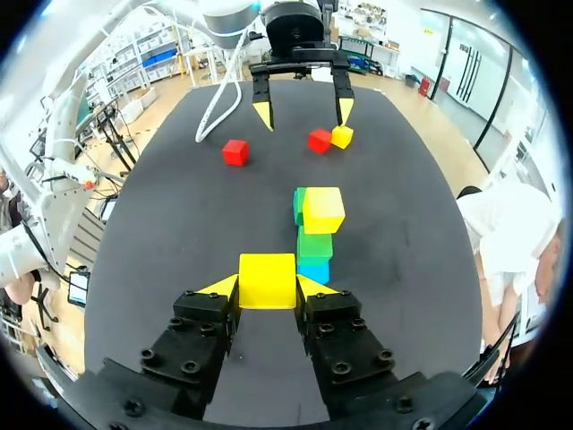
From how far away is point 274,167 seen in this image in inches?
11.56

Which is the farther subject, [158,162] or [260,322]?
[158,162]

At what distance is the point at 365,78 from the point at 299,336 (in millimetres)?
3925

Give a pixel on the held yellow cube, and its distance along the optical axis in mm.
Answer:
(267, 280), 93 mm

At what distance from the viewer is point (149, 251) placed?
220 millimetres

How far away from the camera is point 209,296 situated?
74mm

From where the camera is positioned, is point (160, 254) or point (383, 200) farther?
point (383, 200)

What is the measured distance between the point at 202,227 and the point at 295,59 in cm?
25.5

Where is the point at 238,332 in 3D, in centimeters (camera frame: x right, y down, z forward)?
(-3.8, 13.3, 17.0)

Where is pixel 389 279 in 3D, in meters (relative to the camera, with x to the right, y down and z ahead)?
(0.144, 0.089, 0.192)

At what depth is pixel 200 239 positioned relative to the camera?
9.08 inches

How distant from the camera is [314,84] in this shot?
0.490 m

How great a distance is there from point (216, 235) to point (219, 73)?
3486 millimetres

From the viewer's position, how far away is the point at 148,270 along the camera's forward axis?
0.205 metres

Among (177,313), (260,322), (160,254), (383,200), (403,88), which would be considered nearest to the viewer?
(177,313)

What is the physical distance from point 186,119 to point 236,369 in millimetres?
500

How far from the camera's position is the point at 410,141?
0.341 meters

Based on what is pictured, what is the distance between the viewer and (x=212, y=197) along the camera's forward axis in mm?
266
